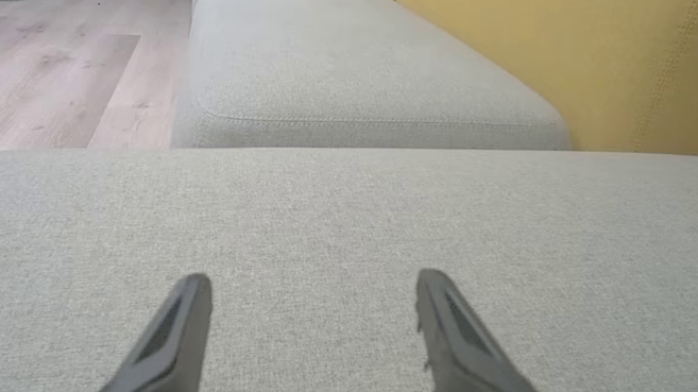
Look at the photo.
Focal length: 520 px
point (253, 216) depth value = 36.2 centimetres
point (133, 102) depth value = 156.4 centimetres
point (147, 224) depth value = 34.1 centimetres
